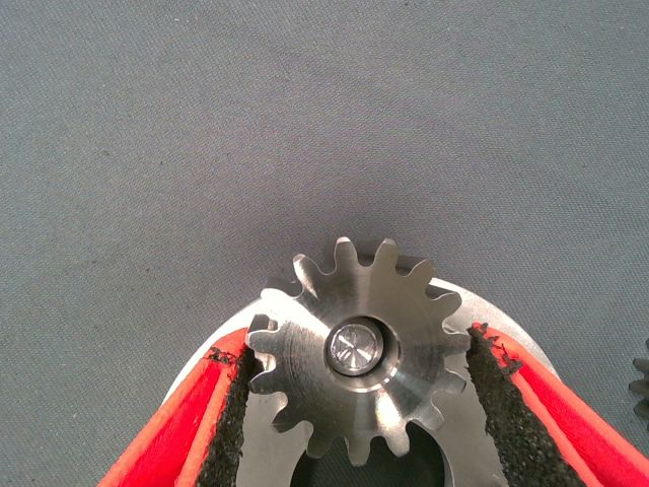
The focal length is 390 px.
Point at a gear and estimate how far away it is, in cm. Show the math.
Pixel: (355, 347)
Edges: (355, 464), (360, 264)
Size in pixels = sqrt((360 - 355)**2 + (464 - 264)**2) = 200 px
True size ~ 4.4 cm
Depth = focal length * true size / size in pixels = 390 * 4.4 / 200 = 8.6 cm
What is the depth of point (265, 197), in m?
0.130
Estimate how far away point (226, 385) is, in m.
0.073
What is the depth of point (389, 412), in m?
0.084
